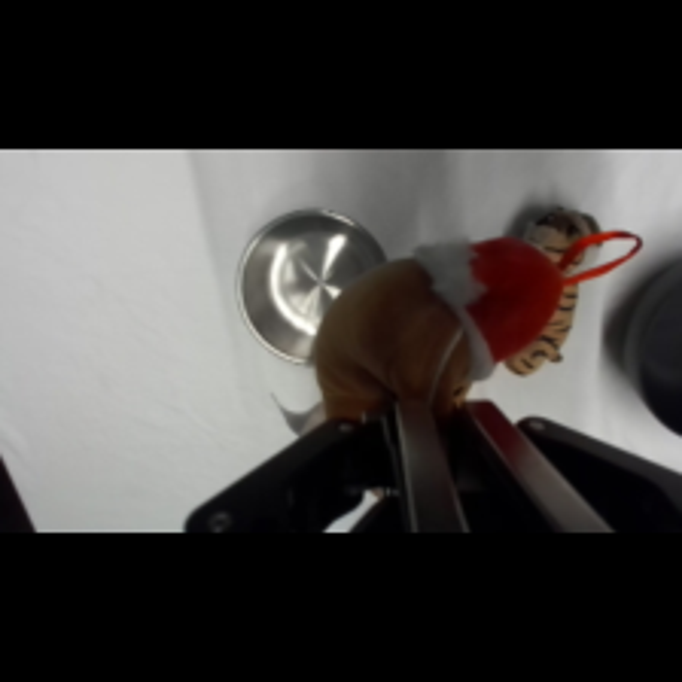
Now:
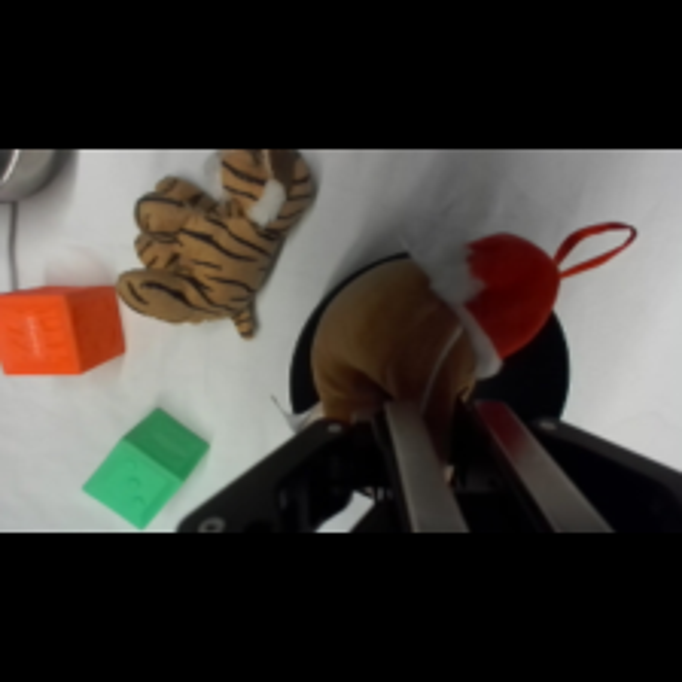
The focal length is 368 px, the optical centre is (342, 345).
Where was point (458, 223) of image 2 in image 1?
out of view
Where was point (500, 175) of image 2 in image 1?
out of view
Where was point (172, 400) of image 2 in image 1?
hidden
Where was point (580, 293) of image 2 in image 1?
out of view
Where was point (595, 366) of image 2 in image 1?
out of view
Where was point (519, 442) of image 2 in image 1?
on the gripper
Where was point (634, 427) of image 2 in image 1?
out of view
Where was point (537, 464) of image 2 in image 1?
on the gripper
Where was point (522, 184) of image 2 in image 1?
out of view
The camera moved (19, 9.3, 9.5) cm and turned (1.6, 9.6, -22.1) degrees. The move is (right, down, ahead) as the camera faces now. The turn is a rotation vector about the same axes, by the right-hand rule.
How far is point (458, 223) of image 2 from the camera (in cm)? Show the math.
Same point in image 1: out of view, so can't triangulate
Depth ≈ 26.7 cm
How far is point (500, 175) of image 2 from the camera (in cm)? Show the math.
Same point in image 1: out of view, so can't triangulate
Depth ≈ 25.8 cm
